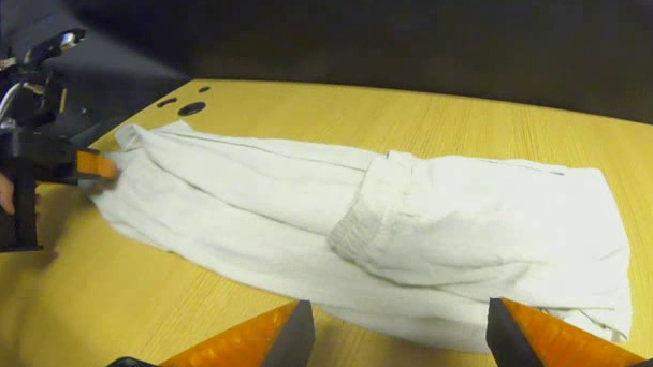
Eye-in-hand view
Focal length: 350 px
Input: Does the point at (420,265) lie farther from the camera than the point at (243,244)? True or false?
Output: False
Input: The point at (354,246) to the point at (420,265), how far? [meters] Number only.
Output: 0.05
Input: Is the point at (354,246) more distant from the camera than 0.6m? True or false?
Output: False
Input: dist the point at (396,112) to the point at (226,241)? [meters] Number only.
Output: 0.31
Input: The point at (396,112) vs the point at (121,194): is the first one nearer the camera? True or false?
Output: False
